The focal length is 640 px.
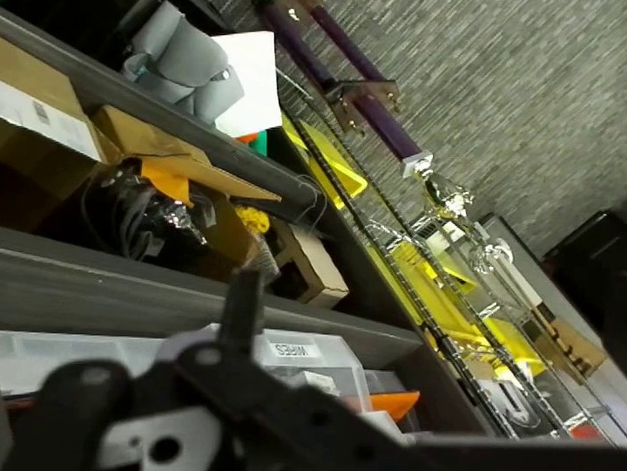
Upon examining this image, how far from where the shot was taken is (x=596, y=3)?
9.202 feet

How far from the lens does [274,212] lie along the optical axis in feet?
3.685

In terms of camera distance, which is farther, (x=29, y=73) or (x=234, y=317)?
(x=29, y=73)

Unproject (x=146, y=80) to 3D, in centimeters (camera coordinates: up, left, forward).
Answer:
(26.9, 29.0, 111.7)

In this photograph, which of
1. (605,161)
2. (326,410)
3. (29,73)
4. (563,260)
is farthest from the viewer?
(563,260)

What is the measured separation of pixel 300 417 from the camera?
0.092 metres

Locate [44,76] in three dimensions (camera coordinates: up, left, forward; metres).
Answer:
(0.198, 0.333, 0.799)

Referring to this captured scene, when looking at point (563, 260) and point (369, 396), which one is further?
point (563, 260)

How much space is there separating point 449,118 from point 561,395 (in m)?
1.569

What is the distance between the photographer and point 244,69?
1231 millimetres

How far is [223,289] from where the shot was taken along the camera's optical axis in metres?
0.709

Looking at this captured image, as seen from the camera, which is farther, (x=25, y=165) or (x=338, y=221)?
(x=338, y=221)

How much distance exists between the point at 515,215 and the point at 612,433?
1.533 metres

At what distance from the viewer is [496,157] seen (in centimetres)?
361.5

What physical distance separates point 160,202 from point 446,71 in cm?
206.4

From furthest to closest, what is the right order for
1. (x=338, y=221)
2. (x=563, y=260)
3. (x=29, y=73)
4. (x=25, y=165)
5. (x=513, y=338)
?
(x=563, y=260) > (x=513, y=338) > (x=338, y=221) > (x=25, y=165) > (x=29, y=73)

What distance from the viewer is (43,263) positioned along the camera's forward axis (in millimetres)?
510

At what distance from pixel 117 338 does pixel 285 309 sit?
0.231 meters

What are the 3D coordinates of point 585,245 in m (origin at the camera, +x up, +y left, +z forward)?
(-0.084, -2.271, 5.300)

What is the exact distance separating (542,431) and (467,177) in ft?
7.583

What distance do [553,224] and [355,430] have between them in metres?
5.282

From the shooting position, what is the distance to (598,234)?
5276 millimetres

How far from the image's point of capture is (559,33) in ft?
9.416
